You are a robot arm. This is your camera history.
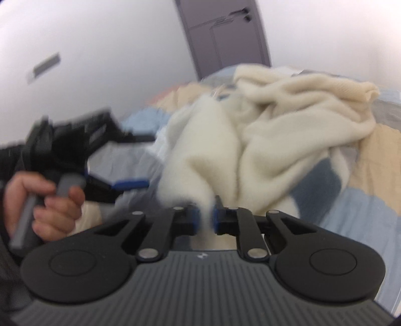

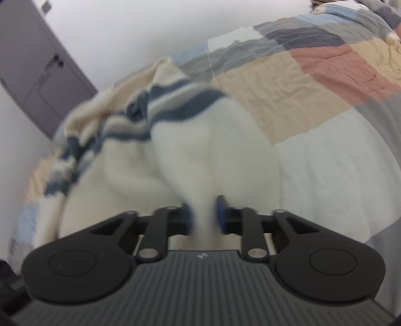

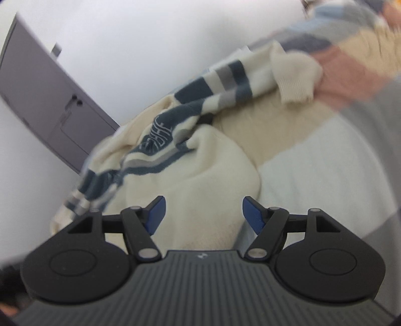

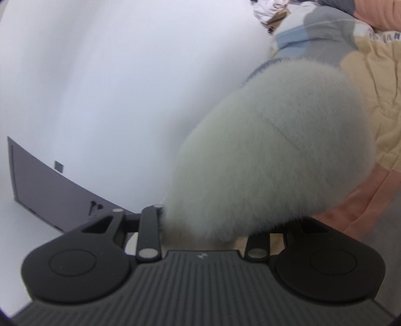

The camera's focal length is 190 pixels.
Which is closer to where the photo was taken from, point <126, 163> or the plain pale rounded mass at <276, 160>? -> plain pale rounded mass at <276, 160>
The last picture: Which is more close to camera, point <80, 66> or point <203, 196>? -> point <203, 196>
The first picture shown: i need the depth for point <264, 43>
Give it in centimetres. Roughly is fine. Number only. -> 114
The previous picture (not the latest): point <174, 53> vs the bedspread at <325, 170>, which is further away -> point <174, 53>
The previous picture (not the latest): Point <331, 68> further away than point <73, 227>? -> yes
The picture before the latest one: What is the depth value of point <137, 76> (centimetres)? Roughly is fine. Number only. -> 112
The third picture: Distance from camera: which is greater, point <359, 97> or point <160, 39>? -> point <160, 39>
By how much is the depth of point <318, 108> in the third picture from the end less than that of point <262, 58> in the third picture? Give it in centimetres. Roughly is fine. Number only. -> 14
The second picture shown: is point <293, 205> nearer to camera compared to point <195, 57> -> yes
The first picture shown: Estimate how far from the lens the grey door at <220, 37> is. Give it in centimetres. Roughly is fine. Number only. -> 140
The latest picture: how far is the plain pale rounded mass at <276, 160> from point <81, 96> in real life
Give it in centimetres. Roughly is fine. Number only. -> 121
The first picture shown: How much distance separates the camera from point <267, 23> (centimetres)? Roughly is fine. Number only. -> 101
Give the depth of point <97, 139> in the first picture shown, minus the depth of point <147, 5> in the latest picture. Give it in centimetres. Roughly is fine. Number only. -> -52
